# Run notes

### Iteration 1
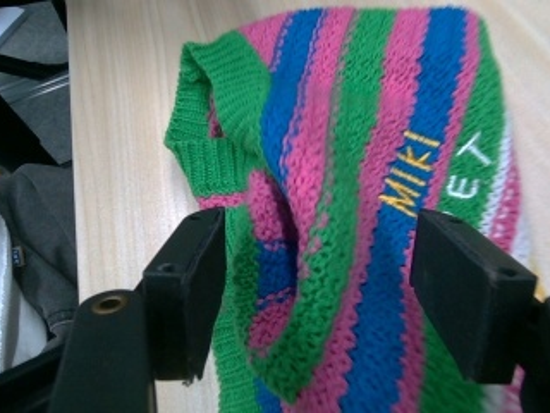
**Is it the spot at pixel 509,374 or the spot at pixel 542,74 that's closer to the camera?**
spot at pixel 509,374

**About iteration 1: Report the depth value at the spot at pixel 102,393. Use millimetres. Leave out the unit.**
46

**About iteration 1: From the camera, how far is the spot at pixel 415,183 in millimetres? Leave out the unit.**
130


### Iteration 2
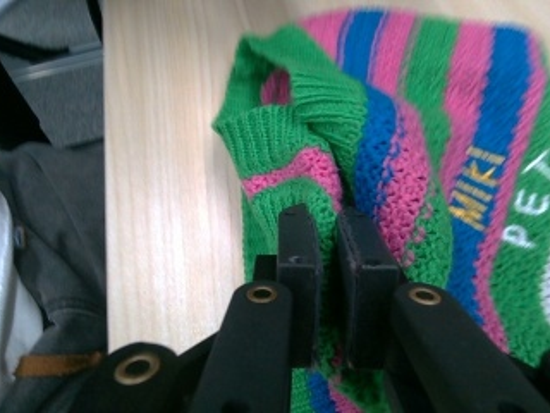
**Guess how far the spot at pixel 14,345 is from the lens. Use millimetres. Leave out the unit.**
231

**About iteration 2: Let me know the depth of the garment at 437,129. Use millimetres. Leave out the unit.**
129

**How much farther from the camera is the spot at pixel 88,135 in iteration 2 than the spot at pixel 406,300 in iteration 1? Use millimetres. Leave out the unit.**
982

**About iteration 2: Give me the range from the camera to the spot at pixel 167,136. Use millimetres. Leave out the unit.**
184

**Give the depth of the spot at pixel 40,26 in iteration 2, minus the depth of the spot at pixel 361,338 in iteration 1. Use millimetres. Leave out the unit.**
1180

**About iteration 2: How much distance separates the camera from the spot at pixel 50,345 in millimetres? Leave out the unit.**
231

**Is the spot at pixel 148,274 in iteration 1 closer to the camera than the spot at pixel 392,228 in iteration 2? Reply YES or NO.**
YES

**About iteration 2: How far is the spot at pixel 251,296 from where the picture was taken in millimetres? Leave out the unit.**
68

